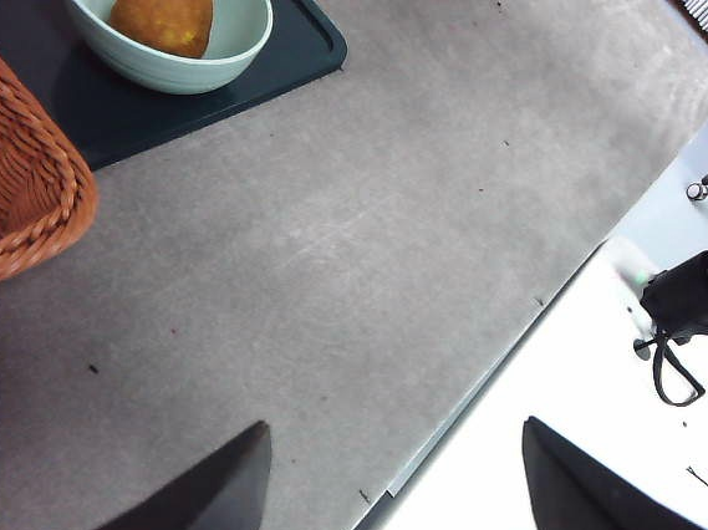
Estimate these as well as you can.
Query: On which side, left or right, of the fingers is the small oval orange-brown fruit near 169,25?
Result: Left.
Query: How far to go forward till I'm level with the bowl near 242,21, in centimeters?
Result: 31.2 cm.
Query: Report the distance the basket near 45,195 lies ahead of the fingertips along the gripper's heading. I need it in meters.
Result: 0.153 m.
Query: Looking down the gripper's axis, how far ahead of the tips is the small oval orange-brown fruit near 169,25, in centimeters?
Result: 26.5 cm.
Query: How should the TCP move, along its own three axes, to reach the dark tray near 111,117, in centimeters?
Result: Left 17.5 cm / up 5.4 cm / forward 25.5 cm.
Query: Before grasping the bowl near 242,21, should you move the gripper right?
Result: Nope.
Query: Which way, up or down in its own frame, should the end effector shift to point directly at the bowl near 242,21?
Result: Up.
